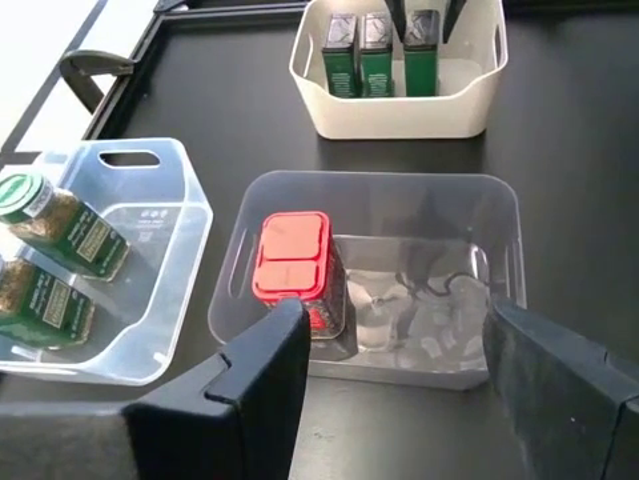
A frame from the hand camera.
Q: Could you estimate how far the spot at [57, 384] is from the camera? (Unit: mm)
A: 368
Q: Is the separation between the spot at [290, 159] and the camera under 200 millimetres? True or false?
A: False.
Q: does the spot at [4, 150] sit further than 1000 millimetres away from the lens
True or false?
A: True.
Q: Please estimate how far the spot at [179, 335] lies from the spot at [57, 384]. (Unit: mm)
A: 105
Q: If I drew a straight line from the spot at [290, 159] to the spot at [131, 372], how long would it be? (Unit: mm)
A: 247
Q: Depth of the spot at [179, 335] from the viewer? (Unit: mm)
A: 368
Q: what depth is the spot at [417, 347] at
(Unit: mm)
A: 322
